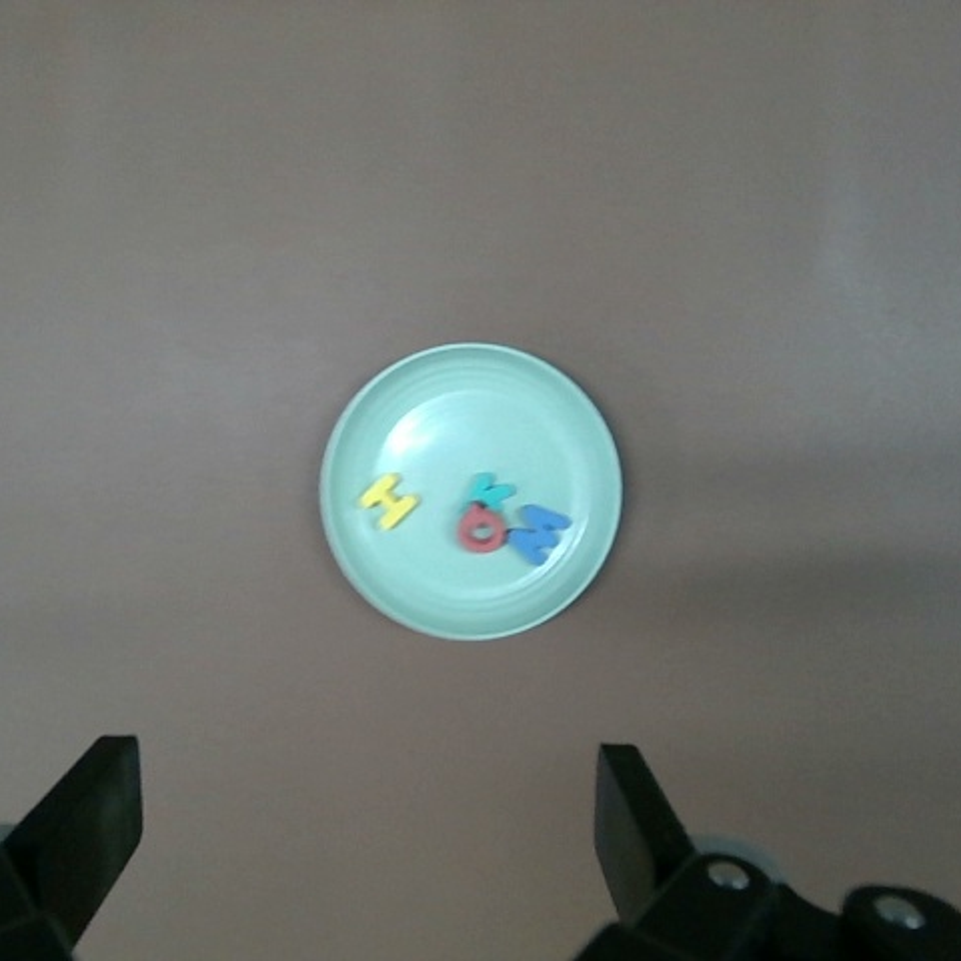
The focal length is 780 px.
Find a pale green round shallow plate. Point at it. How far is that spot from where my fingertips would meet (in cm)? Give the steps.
Where the fingertips would meet: at (370, 782), depth ≈ 16.4 cm
Pale green round shallow plate: at (459, 411), depth ≈ 53.8 cm
Forward = object depth − fingertip depth = 53.8 − 16.4 = 37.4 cm
Right of the fingertips ≈ 3.8 cm
Down from the fingertips ≈ -11.6 cm
Distance = √(forward² + right² + down²) = √(37.4² + 3.8² + (-11.6)²) = 39.3 cm
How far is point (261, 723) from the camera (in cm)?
57.4
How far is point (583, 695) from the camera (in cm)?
55.1
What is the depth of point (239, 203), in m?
0.545
